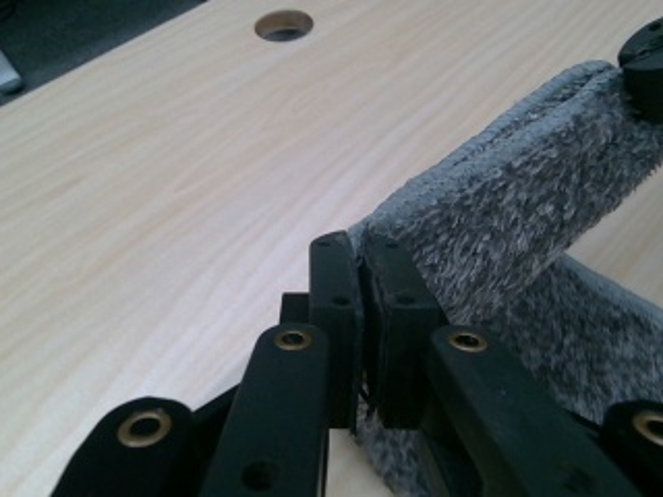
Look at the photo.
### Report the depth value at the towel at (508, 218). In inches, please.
4.1

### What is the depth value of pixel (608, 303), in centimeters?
21.5

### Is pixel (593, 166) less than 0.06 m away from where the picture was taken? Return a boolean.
False

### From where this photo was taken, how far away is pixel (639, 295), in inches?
9.0

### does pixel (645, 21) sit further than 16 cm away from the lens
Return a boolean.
True

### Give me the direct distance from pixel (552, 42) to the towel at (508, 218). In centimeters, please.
32.3

